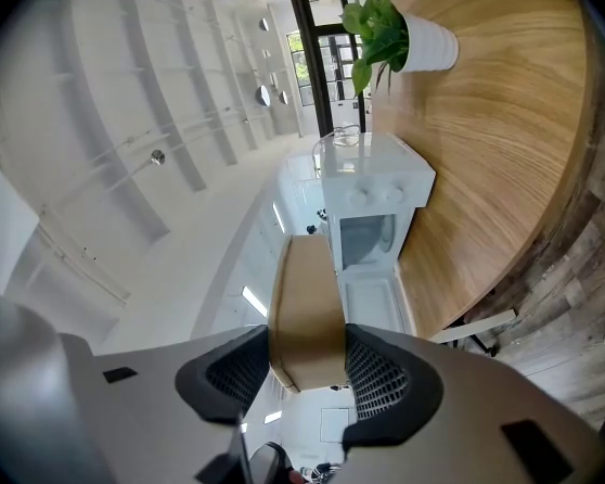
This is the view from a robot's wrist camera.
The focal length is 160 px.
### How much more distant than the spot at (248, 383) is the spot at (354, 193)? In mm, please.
247 mm

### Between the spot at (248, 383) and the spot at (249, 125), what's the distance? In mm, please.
5677 mm

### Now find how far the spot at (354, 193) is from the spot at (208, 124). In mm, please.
4439 mm

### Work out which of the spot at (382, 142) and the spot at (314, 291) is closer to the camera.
the spot at (314, 291)

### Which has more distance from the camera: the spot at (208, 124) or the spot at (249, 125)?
the spot at (249, 125)

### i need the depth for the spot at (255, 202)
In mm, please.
2497 mm

